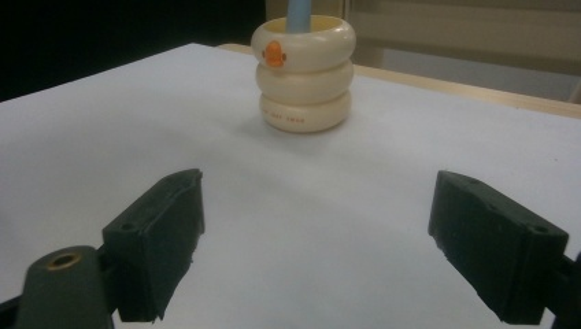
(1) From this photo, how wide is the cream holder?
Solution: 9.7cm
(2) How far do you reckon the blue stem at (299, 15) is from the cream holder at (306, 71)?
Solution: 5.2cm
